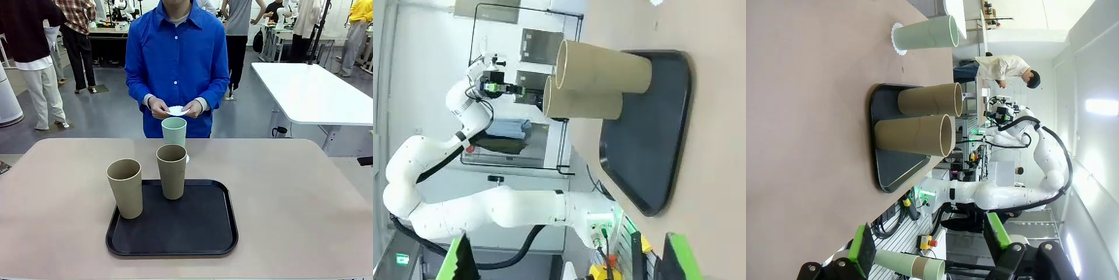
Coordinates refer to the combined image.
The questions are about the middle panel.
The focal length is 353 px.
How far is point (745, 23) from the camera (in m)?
0.353
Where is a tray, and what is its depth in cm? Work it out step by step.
Location: (647, 147)
Edges: (630, 198), (660, 50)
Apparent size = √((660 − 630)² + (198 − 50)²) = 151 px
Physical size ≈ 26.1 cm
Distance = focal length × physical size ÷ apparent size = 353 × 26.1 ÷ 151 = 61.0 cm
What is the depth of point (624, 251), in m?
0.995
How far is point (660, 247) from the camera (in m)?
0.517
